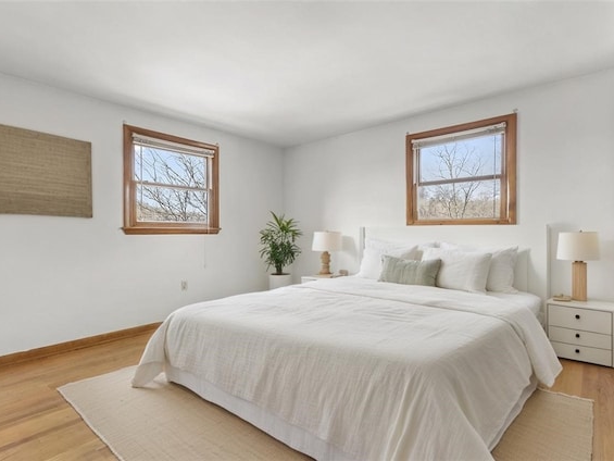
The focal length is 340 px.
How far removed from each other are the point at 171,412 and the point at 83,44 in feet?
8.53

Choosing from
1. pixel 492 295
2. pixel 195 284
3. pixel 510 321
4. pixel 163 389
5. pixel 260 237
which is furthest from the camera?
pixel 260 237

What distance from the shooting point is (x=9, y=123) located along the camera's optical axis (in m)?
3.03

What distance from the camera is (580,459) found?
1.58 metres

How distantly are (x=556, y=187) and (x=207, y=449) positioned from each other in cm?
345

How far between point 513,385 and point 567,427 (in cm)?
46

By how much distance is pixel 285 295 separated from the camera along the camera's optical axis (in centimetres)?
278

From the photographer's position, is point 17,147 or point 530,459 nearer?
point 530,459

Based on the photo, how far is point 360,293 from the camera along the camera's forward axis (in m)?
2.80

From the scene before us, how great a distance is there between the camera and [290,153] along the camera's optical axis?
18.0ft

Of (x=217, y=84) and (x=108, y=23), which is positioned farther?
(x=217, y=84)

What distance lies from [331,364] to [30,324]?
3009 millimetres

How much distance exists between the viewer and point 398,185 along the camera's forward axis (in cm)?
419

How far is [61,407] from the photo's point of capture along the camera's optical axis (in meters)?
2.24

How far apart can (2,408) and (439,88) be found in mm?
4180

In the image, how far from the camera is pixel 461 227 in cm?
361

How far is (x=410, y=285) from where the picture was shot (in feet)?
10.2

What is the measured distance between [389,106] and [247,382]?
10.2 ft

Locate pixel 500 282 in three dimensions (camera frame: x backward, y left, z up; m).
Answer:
(-3.04, -1.75, -0.47)

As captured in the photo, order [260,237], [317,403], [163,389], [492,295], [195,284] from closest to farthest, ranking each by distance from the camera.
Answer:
1. [317,403]
2. [163,389]
3. [492,295]
4. [195,284]
5. [260,237]

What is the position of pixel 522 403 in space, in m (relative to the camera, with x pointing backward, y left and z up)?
(-2.01, -1.29, -1.03)

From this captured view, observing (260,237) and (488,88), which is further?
(260,237)

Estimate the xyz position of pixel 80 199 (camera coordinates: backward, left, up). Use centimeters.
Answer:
(-342, 219, 30)
